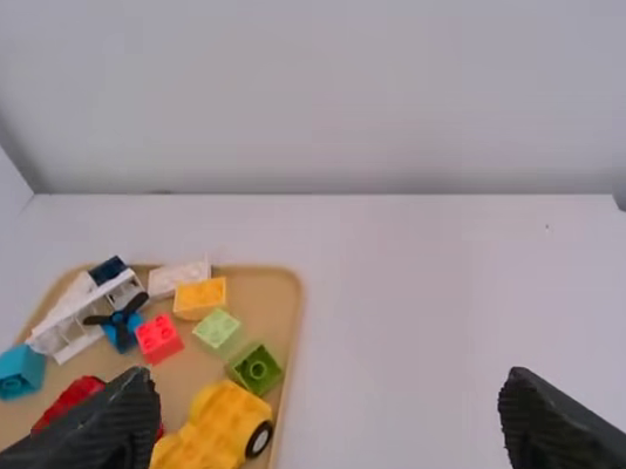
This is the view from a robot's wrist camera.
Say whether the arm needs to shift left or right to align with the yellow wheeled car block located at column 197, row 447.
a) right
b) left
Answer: b
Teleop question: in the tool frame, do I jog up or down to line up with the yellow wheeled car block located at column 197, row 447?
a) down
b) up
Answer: a
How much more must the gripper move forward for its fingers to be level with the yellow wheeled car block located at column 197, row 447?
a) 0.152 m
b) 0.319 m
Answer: a
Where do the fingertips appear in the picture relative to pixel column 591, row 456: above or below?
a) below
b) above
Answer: b
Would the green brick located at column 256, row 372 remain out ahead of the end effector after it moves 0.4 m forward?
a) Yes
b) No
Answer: b
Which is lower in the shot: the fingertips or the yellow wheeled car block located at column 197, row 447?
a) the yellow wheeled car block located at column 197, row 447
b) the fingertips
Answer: a
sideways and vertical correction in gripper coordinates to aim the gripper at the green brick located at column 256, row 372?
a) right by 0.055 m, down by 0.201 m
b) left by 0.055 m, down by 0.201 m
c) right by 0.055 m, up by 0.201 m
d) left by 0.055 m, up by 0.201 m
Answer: b
